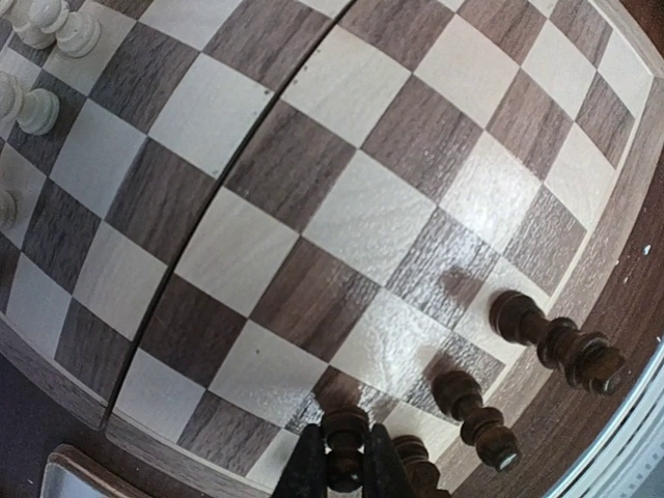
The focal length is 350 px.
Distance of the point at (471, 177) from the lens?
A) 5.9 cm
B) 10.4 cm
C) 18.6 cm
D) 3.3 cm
B
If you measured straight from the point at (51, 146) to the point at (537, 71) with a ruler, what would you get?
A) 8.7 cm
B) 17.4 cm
B
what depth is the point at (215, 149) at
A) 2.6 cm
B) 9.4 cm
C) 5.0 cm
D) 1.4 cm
B
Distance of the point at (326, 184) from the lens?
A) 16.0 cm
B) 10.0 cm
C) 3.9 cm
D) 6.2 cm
B
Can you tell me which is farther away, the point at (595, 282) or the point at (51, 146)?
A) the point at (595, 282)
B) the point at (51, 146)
A
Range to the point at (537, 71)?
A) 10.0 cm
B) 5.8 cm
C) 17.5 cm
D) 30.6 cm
A
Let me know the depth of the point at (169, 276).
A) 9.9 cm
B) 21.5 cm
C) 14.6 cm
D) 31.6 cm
A
